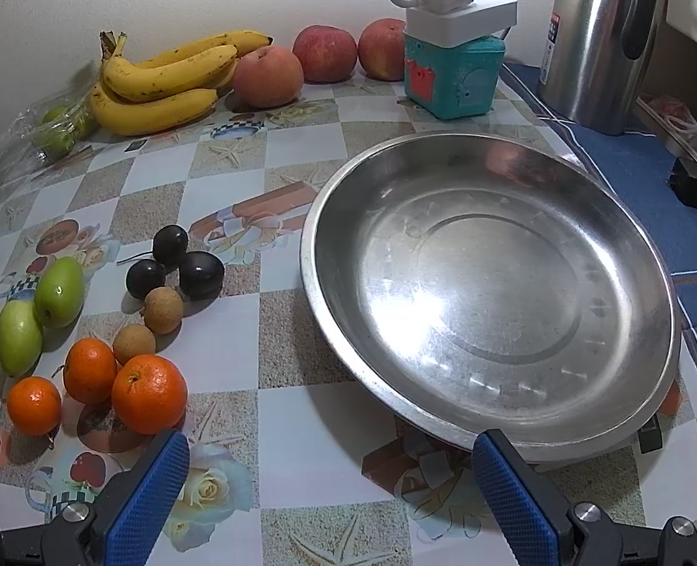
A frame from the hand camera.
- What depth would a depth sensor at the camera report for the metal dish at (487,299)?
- About 21.8 centimetres.
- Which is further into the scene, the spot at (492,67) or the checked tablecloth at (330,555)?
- The spot at (492,67) is farther.
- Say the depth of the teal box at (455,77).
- The teal box at (455,77) sits about 30.2 centimetres away.
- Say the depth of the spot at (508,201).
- The spot at (508,201) sits about 26.8 centimetres away.
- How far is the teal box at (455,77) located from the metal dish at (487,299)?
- 21.4 centimetres
